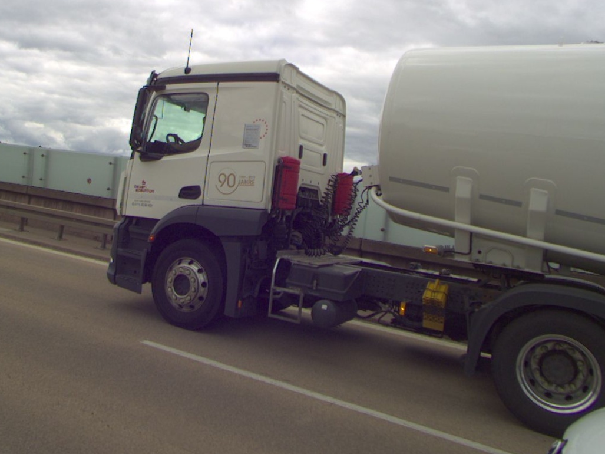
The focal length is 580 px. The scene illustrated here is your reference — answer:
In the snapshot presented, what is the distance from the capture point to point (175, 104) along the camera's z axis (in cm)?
632

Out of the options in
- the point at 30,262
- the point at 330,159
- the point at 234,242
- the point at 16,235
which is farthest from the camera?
the point at 16,235

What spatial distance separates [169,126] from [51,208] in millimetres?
9206

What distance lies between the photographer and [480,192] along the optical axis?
5664 mm

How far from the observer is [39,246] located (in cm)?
1164

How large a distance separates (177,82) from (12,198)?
10142mm

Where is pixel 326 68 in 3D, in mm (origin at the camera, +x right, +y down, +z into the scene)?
(251, -1651, 6325)

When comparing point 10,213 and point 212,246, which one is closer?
point 212,246

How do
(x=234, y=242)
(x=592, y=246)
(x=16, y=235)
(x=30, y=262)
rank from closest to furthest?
1. (x=592, y=246)
2. (x=234, y=242)
3. (x=30, y=262)
4. (x=16, y=235)

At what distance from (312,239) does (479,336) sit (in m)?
1.87

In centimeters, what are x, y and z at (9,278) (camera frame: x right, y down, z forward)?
(-416, 71, 786)

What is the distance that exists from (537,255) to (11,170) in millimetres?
13373

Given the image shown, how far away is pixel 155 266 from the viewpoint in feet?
22.4

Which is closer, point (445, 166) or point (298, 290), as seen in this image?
point (445, 166)

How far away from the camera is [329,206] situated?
608 centimetres

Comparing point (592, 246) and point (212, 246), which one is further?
point (212, 246)

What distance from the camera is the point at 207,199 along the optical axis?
22.3 ft

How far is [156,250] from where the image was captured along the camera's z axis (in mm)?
6811

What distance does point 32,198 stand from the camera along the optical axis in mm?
14376

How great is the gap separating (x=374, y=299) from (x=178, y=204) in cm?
247

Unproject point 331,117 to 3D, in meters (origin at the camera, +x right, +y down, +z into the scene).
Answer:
(0.31, -1.17, 6.49)

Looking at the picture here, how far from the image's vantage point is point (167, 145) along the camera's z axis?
6341 millimetres

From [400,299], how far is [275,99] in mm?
2407
